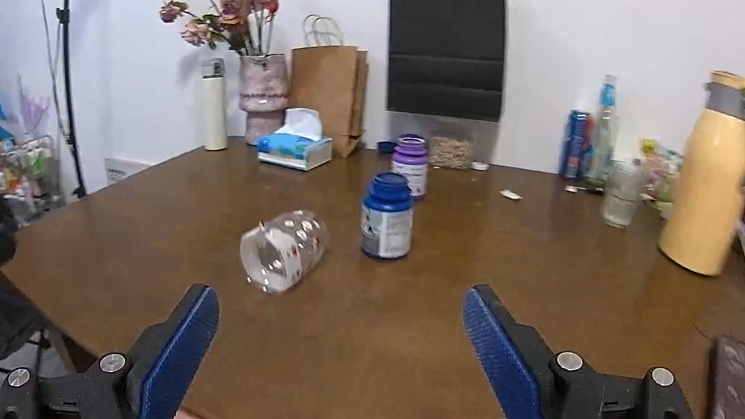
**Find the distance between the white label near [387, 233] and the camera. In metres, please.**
~0.423 metres

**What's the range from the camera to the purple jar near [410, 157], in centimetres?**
~59.8 centimetres

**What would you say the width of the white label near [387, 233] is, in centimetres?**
~6.0 centimetres

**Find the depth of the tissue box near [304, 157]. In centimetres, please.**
~73.8 centimetres

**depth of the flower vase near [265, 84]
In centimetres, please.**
~87.7 centimetres

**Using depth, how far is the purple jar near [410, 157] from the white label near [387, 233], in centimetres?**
~21.1 centimetres

